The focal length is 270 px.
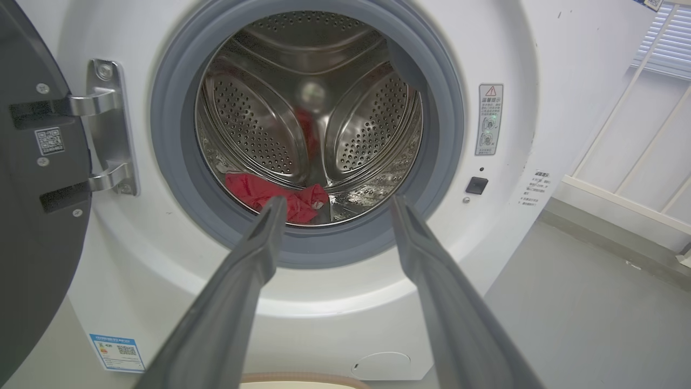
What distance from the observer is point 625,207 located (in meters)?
1.678

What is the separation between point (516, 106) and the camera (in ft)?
0.934

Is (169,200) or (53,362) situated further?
(53,362)

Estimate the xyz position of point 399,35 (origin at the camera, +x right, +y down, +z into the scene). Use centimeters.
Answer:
(5.2, -14.2, 24.3)

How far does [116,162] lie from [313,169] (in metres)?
0.485

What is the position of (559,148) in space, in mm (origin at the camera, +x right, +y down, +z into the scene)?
(248, -47, 298)

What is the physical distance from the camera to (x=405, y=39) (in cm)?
24.5

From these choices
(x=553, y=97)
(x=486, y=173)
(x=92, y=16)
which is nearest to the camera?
(x=92, y=16)

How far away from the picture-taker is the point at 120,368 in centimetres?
44.7

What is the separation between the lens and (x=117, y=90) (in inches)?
9.65

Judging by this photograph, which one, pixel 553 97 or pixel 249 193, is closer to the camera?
pixel 553 97

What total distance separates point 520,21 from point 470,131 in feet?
0.364

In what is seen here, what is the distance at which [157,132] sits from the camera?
0.887 feet

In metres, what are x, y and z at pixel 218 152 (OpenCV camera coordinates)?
(-0.286, -0.084, 0.609)

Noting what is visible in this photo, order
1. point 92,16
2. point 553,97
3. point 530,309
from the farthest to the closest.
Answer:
point 530,309 → point 553,97 → point 92,16

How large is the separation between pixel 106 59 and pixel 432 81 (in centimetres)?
31.0

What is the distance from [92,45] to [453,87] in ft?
1.121

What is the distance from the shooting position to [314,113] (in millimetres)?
657

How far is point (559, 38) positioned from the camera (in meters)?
0.239

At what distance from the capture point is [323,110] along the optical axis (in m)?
0.657

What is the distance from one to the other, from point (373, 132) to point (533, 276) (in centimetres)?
82.5

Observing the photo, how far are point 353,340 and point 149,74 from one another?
0.462 m
